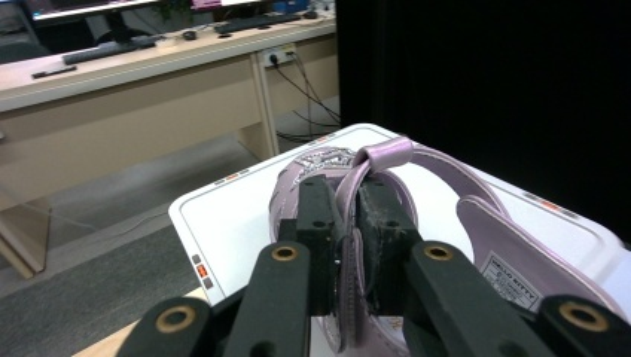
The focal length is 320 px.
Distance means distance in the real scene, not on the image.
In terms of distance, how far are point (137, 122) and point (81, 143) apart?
218 millimetres

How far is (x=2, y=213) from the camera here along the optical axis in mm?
1259

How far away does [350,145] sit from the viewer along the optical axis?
1.168ft

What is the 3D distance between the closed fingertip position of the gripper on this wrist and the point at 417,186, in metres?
0.19

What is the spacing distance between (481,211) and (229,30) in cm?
166.8

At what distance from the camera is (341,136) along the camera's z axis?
37.3 cm

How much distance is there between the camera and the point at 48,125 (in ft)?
3.81

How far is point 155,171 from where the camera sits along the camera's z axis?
2021 millimetres

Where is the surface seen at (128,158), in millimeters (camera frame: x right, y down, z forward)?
(-807, -88, 1388)

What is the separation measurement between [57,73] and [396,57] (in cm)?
126.5

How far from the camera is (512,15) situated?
2.808ft

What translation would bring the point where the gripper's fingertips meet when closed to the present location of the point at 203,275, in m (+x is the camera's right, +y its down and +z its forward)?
(-0.087, 0.059, 0.108)

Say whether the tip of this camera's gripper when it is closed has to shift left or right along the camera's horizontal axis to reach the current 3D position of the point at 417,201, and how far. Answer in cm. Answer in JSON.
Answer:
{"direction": "right", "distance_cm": 7.5}

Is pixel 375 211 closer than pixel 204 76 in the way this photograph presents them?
Yes

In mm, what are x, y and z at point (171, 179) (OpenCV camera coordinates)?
(-862, 2, 1933)

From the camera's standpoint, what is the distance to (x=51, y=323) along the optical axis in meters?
1.18

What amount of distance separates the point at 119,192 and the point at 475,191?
6.900ft

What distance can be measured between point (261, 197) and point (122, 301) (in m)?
1.24

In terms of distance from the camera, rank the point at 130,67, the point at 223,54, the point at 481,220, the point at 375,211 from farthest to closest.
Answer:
the point at 223,54 → the point at 130,67 → the point at 481,220 → the point at 375,211

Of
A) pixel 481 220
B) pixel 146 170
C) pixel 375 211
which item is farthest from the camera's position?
pixel 146 170

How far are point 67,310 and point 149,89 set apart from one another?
0.90m

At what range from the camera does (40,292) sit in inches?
51.03

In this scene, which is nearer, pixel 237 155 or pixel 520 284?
pixel 520 284

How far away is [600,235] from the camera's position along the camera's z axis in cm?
21.6

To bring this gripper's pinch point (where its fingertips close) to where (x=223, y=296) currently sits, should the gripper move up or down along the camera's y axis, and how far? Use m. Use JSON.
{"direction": "down", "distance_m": 0.068}

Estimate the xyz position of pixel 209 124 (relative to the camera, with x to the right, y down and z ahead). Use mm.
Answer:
(-508, -261, 1539)
